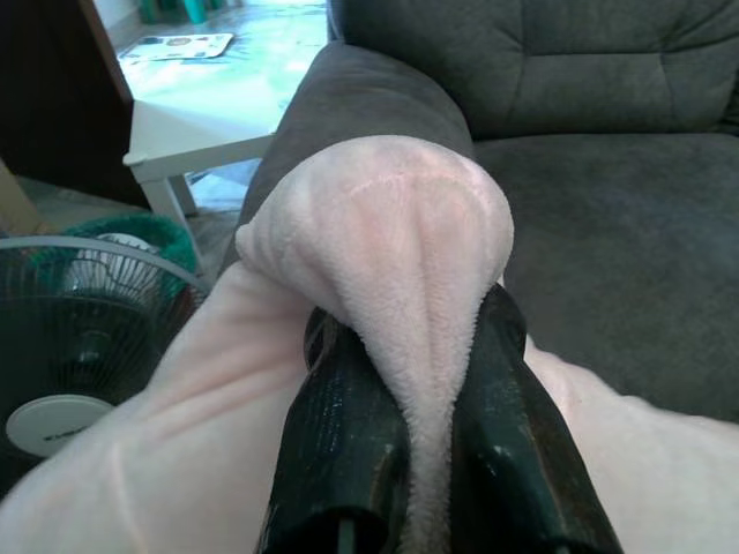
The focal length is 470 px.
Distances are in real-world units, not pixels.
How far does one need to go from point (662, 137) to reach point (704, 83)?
10.8cm

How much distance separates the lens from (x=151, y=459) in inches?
4.53

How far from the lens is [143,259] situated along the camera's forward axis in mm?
449

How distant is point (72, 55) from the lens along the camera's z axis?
105.8cm

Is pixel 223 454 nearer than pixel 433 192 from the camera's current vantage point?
No

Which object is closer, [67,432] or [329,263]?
[329,263]

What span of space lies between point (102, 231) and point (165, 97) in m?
0.392

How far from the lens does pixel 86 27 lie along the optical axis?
991 millimetres

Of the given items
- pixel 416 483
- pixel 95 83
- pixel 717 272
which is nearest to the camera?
pixel 416 483

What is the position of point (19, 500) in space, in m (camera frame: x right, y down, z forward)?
(-0.092, 0.060, 0.121)

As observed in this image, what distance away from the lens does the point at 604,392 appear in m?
0.136

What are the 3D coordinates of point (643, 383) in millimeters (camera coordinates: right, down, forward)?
(267, 113, 456)

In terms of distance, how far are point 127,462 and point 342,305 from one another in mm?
87

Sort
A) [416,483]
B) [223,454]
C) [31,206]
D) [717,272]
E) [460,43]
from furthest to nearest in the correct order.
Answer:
[31,206], [460,43], [717,272], [223,454], [416,483]

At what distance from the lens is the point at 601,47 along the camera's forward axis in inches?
27.94

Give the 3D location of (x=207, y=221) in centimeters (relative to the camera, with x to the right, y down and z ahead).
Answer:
(-45.5, -13.5, 129.2)

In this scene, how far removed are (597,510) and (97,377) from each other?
0.540m

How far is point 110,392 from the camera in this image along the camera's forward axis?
0.469 m

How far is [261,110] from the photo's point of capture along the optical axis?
1.022m

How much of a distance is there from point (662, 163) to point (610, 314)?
1.055 feet

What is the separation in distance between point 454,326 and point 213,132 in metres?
1.014

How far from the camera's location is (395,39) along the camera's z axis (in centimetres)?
70.5

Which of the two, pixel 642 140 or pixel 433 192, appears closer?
pixel 433 192
